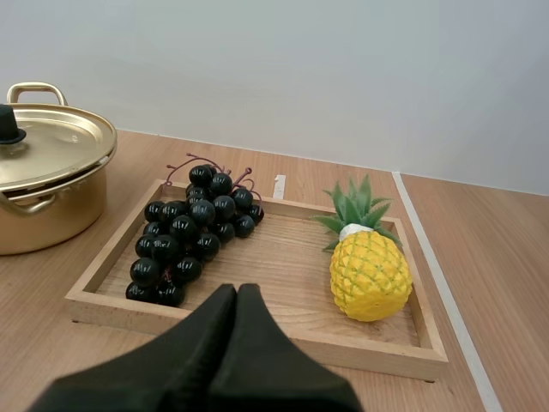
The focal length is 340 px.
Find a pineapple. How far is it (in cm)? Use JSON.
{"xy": [371, 283], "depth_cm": 22.5}
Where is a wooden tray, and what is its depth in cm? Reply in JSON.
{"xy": [283, 257], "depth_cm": 30.4}
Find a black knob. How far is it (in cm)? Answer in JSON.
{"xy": [12, 135], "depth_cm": 27.4}
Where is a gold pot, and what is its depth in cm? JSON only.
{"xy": [57, 148], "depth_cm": 28.6}
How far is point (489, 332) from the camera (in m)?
0.275
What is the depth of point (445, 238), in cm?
37.4
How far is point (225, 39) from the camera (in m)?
0.403
